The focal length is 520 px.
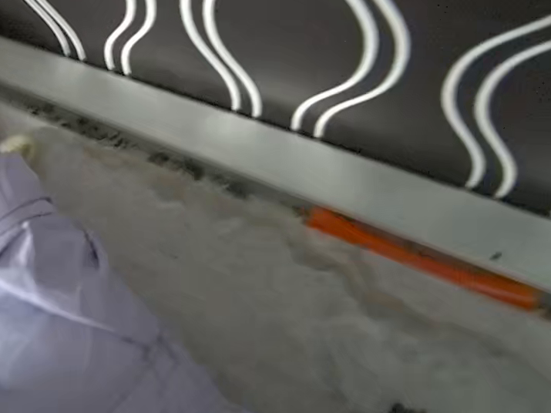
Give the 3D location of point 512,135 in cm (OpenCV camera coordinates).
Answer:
(6.6, -2.1, 17.6)

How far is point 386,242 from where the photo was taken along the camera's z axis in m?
0.166

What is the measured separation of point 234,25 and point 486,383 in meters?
0.118

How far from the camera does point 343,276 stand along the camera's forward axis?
0.161 m

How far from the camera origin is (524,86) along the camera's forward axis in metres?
0.161

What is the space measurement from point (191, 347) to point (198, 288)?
1.6cm

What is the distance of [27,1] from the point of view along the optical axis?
196 mm

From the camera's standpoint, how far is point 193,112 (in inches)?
7.36

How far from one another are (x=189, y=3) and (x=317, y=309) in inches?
3.95

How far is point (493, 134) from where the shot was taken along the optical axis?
178 millimetres

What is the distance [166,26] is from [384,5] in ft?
0.252

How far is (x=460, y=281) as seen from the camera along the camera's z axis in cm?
16.3

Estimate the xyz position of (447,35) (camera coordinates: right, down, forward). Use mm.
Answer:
(44, -44, 154)

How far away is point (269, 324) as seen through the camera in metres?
0.155

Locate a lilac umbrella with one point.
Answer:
(41, 380)

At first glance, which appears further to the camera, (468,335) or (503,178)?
(503,178)

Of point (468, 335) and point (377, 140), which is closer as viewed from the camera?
point (468, 335)

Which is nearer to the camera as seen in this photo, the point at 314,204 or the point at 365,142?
the point at 314,204
